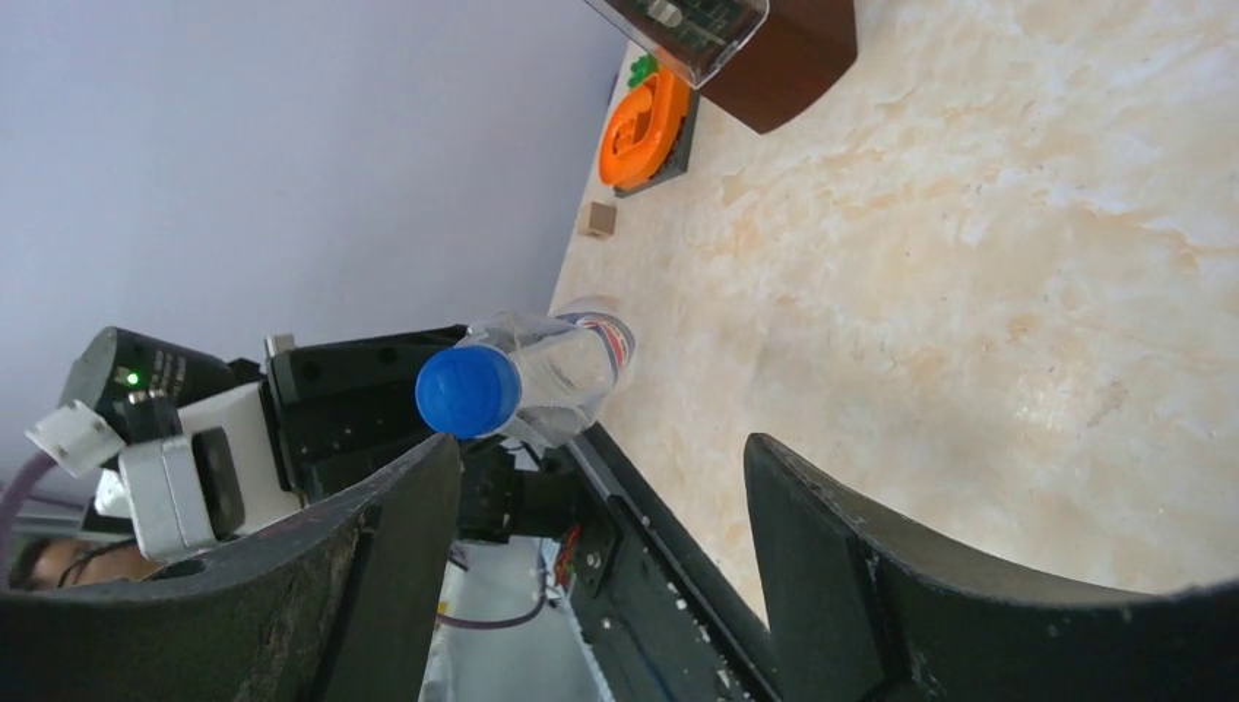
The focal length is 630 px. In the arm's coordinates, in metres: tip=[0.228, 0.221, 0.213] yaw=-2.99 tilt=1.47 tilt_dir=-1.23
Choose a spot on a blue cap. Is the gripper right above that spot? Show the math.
Blue cap: pixel (466, 391)
Where the gripper would land: (1074, 532)
Offset right in the picture ~ -0.053 m
Offset up in the picture ~ 0.030 m
Picture right, in the arm's axes = (cos(yaw), sin(yaw)) = (cos(-2.99), sin(-2.99)) = (-0.989, -0.151)
Picture up, in the arm's axes = (-sin(yaw), cos(yaw)) = (0.151, -0.989)
Move = offset right * picture right + offset up * picture up = -0.053 * (-0.989, -0.151) + 0.030 * (0.151, -0.989) = (0.057, -0.022) m
Goal = tip + move = (0.228, 0.221) + (0.057, -0.022) = (0.285, 0.199) m
Distance to move = sqrt(0.057**2 + (-0.022)**2) = 0.061 m
Lined up (within 0.02 m)? 0.061 >= 0.02, so no
